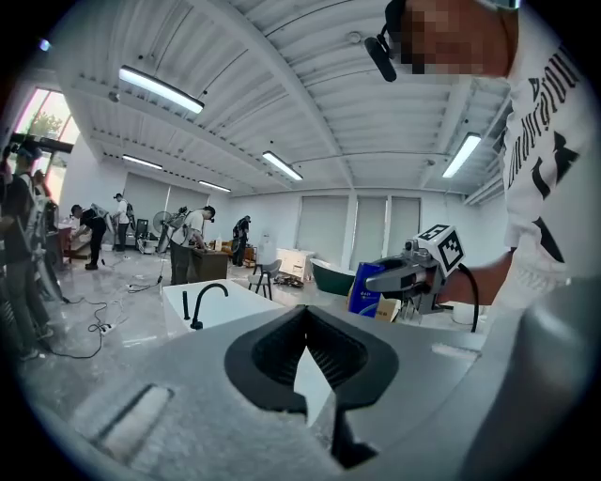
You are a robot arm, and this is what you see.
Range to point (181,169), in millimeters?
3718 millimeters

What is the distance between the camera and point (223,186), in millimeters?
4861 millimeters

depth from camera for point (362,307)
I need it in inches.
8.9 inches

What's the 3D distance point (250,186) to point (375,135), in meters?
4.525 meters

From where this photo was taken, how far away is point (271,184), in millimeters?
4962 millimeters

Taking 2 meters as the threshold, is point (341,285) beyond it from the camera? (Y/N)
Y

